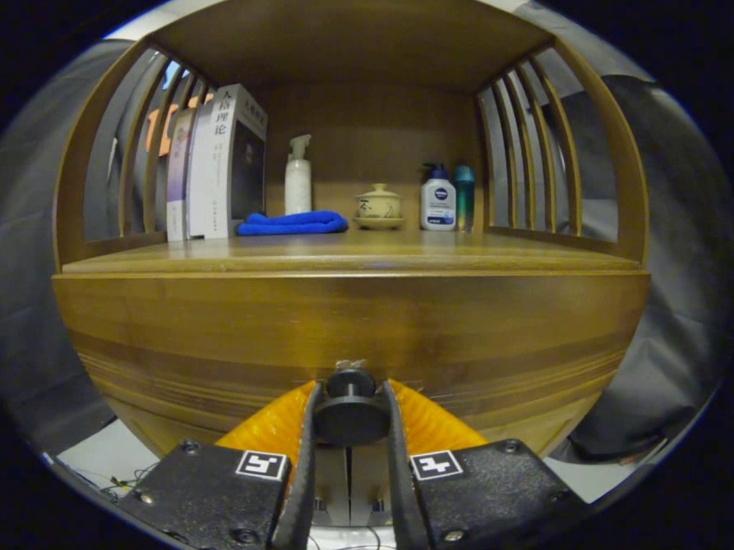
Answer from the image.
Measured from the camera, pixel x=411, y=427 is nine centimetres away.
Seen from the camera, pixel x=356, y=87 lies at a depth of forty centimetres.
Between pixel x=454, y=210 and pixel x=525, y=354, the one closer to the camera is pixel x=525, y=354.
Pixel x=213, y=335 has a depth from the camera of thirteen centimetres.
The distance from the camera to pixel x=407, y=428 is nine centimetres.
